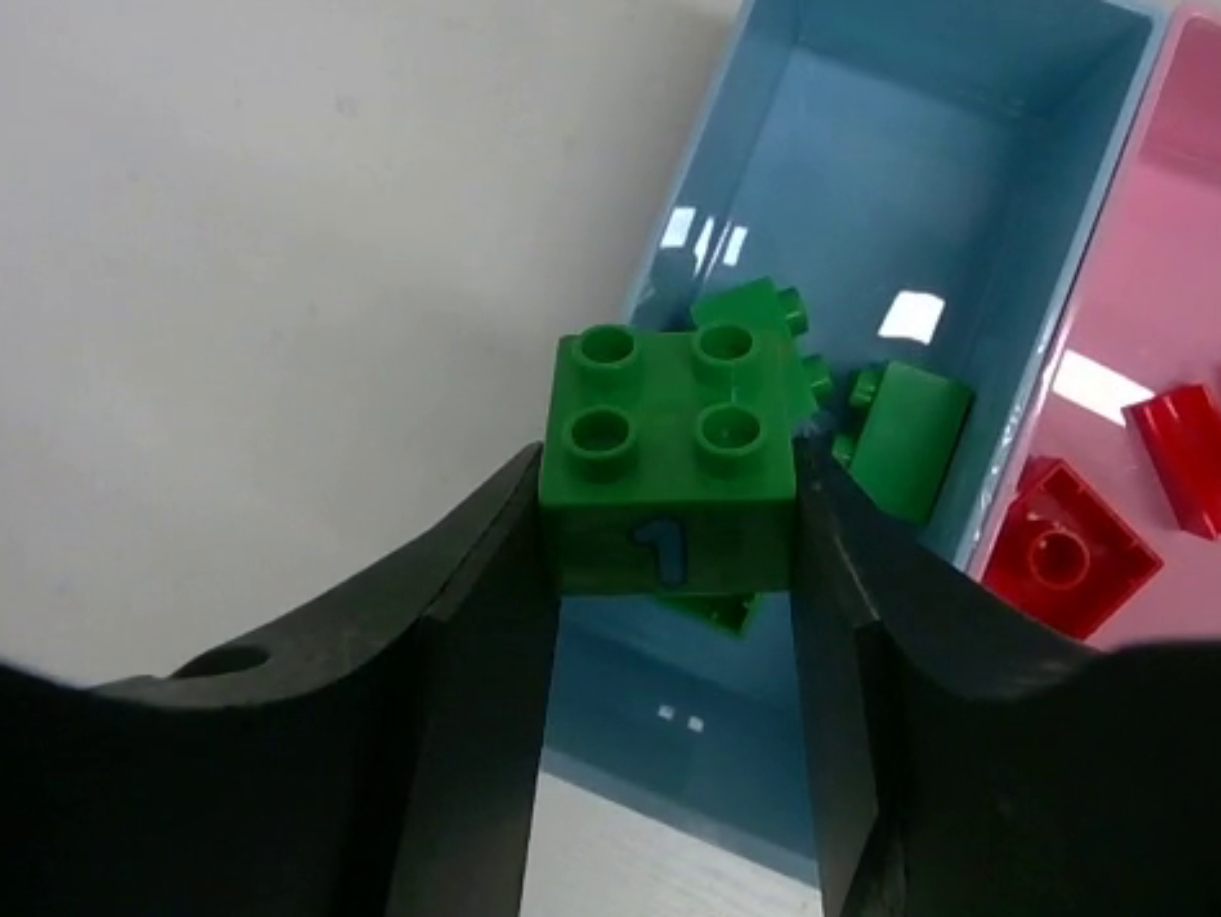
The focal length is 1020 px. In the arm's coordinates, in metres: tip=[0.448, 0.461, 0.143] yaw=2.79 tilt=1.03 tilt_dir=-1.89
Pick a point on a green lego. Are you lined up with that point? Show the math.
Green lego: pixel (665, 490)
Where the gripper would land if lowered vertically: (678, 463)
Gap right in the picture ~ 0.000 m
Gap up in the picture ~ -0.004 m
Picture right, in the arm's axes = (cos(yaw), sin(yaw)) = (cos(2.79), sin(2.79)) = (-0.939, 0.344)
Picture up, in the arm's axes = (-sin(yaw), cos(yaw)) = (-0.344, -0.939)
Move = gap right * picture right + gap up * picture up = 0.000 * (-0.939, 0.344) + (-0.004) * (-0.344, -0.939) = (0.001, 0.004) m
New position = tip + move = (0.448, 0.461) + (0.001, 0.004) = (0.449, 0.465) m
Distance to move = sqrt(0.001**2 + 0.004**2) = 0.004 m
Lined up (within 0.02 m)? 0.004 < 0.02, so yes
